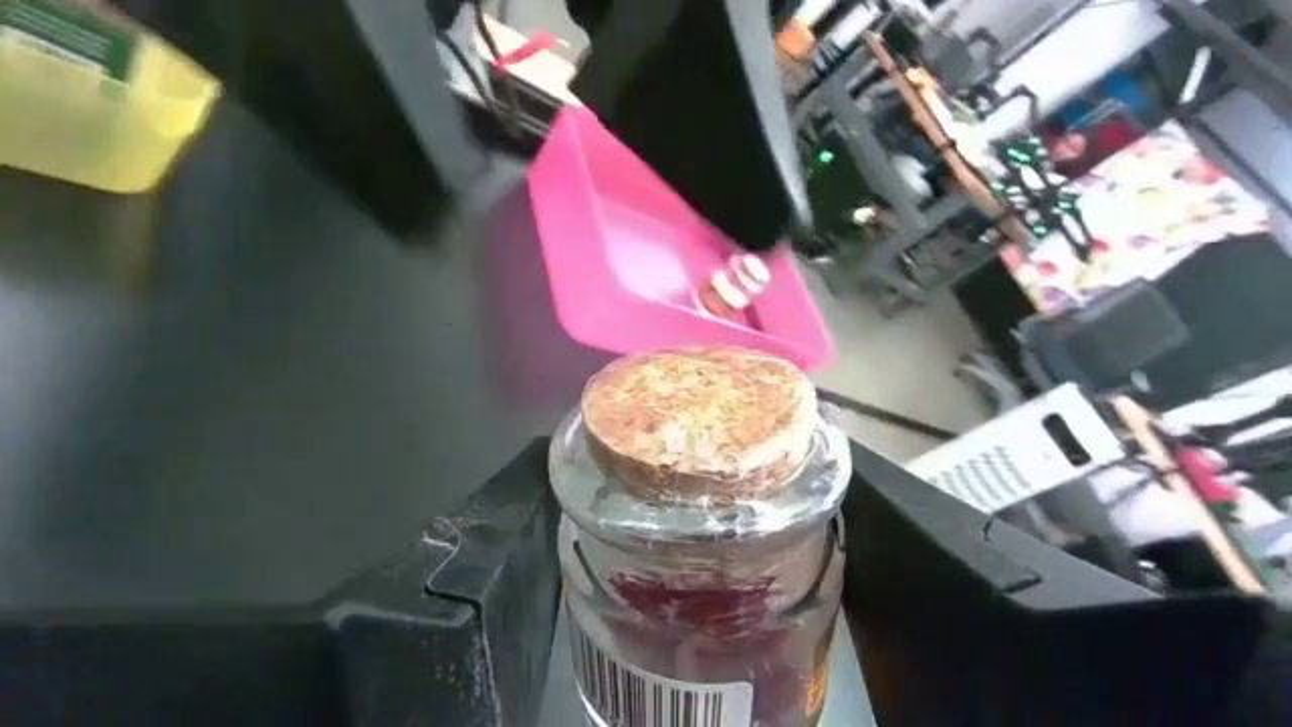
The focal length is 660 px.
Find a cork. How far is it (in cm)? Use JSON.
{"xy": [697, 412], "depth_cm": 8.4}
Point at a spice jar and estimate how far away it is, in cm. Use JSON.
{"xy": [697, 463], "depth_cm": 7.5}
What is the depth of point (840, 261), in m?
3.54
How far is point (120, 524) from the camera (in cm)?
23.0
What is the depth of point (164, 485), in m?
0.24
